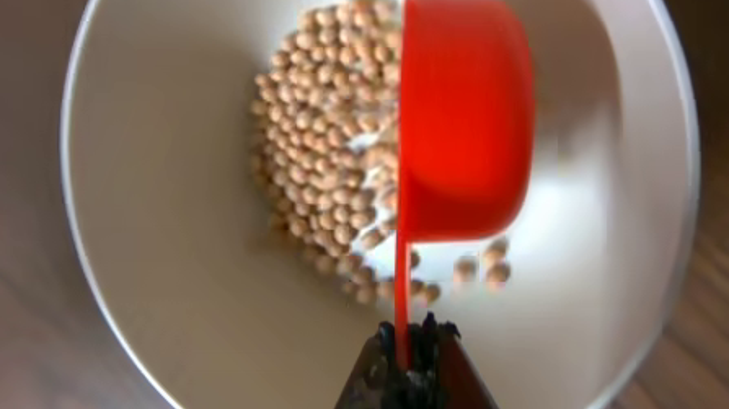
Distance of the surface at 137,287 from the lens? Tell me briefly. 0.170 m from the camera.
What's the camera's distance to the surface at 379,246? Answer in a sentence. I'd say 0.197 m.
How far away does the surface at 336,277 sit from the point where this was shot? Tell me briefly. 0.202 m.
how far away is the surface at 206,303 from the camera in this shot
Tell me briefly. Roughly 0.183 m.
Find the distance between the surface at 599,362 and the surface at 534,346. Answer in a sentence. I get 0.032 m.
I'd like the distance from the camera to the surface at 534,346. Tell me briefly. Roughly 0.149 m from the viewpoint.
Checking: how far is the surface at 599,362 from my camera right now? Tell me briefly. 0.118 m.
